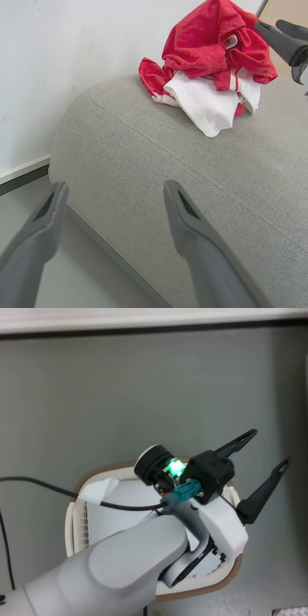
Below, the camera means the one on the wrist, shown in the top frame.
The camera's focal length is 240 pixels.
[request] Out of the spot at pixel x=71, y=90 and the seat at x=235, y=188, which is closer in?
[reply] seat at x=235, y=188
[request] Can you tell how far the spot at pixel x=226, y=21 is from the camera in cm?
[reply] 37.2
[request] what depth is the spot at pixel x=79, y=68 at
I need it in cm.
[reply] 54.8
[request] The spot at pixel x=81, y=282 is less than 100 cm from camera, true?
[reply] Yes.
